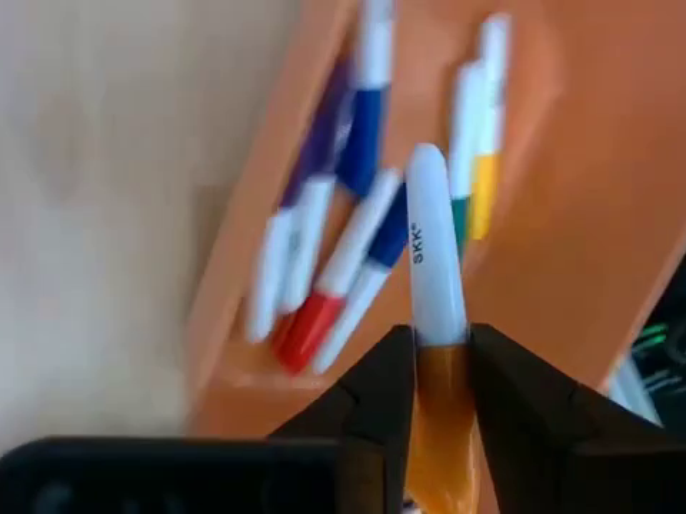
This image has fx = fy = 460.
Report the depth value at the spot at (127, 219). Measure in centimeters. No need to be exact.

14 cm

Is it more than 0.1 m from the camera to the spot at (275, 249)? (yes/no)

Yes

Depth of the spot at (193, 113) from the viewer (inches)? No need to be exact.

6 in

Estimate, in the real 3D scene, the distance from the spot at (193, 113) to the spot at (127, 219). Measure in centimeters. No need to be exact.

4 cm

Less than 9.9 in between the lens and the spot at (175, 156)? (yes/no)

Yes

